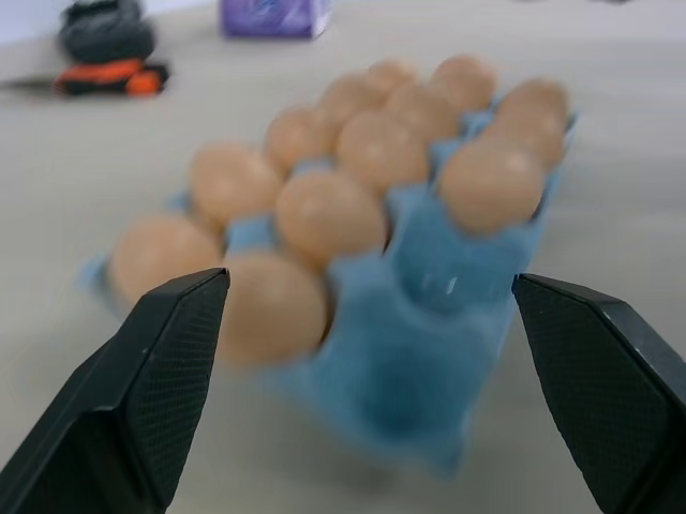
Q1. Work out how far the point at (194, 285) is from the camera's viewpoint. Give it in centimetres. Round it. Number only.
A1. 8

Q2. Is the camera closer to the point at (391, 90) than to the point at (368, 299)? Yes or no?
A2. No

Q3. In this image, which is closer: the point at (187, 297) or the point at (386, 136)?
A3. point at (187, 297)

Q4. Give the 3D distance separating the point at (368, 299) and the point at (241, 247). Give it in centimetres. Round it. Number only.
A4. 5

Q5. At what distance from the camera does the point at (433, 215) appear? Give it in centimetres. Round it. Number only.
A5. 16

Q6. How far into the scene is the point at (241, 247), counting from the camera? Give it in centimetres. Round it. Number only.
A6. 14

